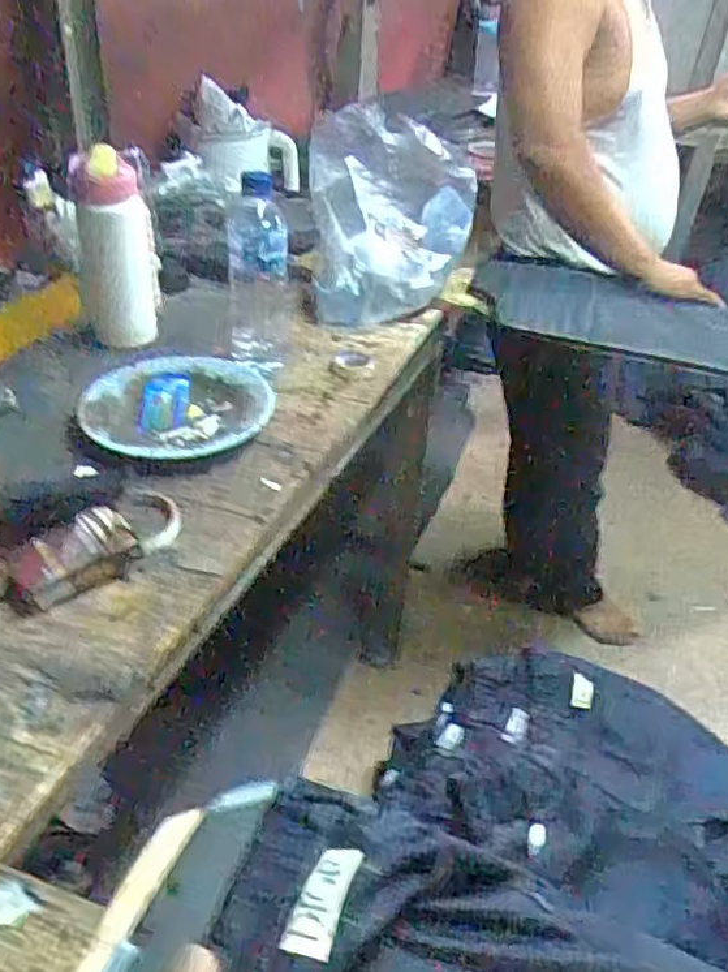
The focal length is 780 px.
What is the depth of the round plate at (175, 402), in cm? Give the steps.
Opposite edges: (75, 408), (275, 408)
Real size ~ 20.9 cm
Apparent size = 275 - 75 = 200 px
Depth = focal length * real size / apparent size = 780 * 20.9 / 200 = 81.5 cm
